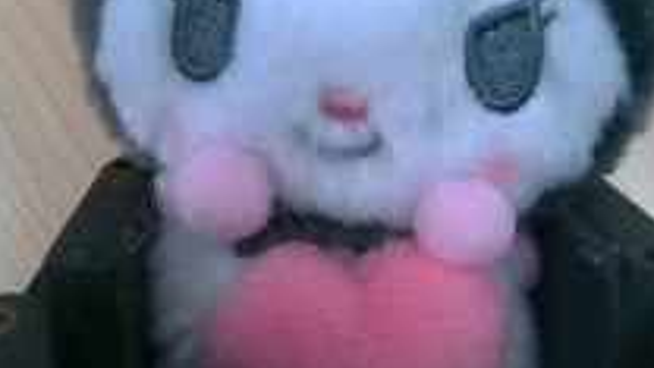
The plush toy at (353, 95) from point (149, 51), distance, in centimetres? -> 2.3 centimeters.
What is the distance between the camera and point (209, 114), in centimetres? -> 7.3 centimeters.
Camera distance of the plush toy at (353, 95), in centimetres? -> 7.1 centimeters.
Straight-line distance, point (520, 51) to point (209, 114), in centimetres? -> 3.3 centimeters.
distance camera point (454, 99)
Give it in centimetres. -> 7.2 centimeters.
